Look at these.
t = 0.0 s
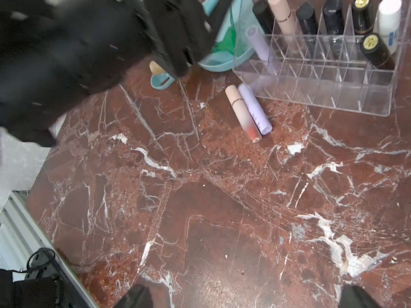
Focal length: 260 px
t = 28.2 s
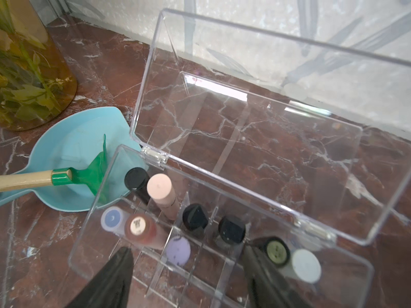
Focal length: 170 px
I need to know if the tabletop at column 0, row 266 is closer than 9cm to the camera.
No.
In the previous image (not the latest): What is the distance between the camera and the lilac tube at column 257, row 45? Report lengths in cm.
30.6
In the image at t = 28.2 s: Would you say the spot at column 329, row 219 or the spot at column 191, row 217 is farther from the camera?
spot at column 329, row 219
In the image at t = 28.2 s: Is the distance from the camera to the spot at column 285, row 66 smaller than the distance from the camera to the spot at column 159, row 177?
No.
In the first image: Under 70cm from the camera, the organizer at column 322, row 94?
Yes.
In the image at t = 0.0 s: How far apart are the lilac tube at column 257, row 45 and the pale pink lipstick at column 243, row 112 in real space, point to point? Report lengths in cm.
8.5
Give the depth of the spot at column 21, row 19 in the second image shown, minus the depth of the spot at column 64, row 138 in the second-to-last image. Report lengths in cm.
-44.0
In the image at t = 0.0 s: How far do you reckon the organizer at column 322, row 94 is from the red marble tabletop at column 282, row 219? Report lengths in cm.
15.5
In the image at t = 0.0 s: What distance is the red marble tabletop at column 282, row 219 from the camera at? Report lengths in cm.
30.4
